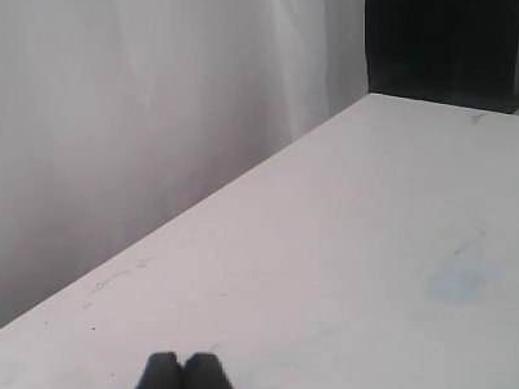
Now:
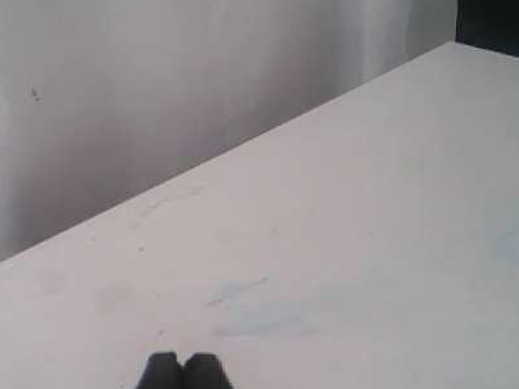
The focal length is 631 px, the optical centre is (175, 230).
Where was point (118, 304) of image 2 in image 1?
[77, 385]
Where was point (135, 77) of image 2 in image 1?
[74, 159]
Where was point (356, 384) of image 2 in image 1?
out of view
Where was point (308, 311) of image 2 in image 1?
[263, 368]
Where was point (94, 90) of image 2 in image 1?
[35, 176]
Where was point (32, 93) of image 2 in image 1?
out of view
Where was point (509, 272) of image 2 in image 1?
[445, 307]
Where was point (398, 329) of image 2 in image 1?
[349, 375]
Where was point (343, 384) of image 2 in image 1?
out of view
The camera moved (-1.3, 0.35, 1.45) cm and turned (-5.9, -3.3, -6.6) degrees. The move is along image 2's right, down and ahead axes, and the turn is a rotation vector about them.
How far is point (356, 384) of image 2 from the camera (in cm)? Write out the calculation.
Same point in image 1: out of view, so can't triangulate
Depth by eye: about 37.5 cm
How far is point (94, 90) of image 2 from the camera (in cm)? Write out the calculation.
Same point in image 1: (35, 176)
Lens distortion: small
With the camera's turn undone = (35, 176) rotated by (5.9, 3.3, 6.6) degrees = (82, 97)
Disparity in x = 82 - 94 = -12 px
Pixels from centre = 82 - 175 = -93 px
Depth = (focal length * move right - pixels from centre * move ahead) / disparity = (631 * (-1.3) - (-93) * 1.45) / (-12) = (-820.3 - (-134.85)) / (-12) = -685.45 / (-12) = 57.1 cm
